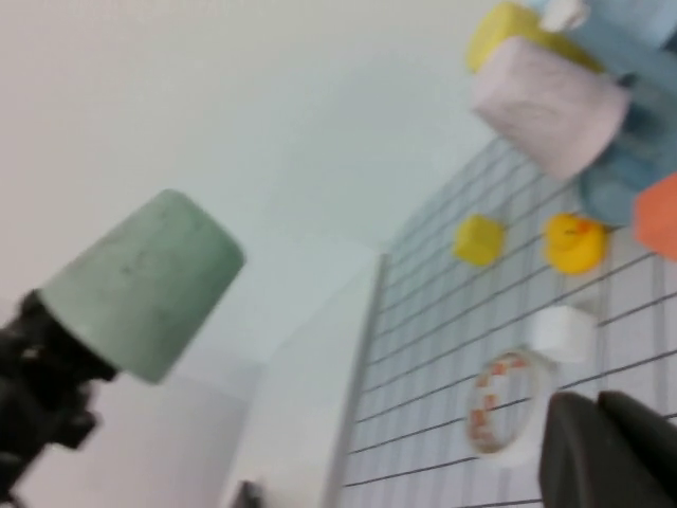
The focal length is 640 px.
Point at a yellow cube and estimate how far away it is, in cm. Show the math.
Position in the image: (478, 246)
Opposite edges: (471, 263), (487, 218)
Apparent size = sqrt((487 - 471)^2 + (263 - 218)^2) = 48 px
Real size ≈ 4.7 cm
Distance = focal length * real size / apparent size = 640 * 4.7 / 48 = 62.7 cm
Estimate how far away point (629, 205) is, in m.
0.452
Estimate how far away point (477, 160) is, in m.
0.761
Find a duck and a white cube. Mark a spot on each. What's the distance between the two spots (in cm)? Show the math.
Duck: at (574, 238), depth ≈ 46.4 cm
White cube: at (563, 330), depth ≈ 43.9 cm
Offset in the image plane ≈ 6.6 cm
Depth offset = 46.4 - 43.9 = 2.5 cm
Straight-line distance = sqrt(offset in the image plane^2 + depth offset^2) = sqrt(6.6^2 + 2.5^2) = 7.1 cm
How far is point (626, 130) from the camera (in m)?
0.496
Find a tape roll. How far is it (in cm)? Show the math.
Position in the image: (520, 375)
Opposite edges: (495, 464), (522, 351)
Apparent size = sqrt((522 - 495)^2 + (464 - 351)^2) = 116 px
Real size ≈ 8.7 cm
Distance = focal length * real size / apparent size = 640 * 8.7 / 116 = 48.0 cm
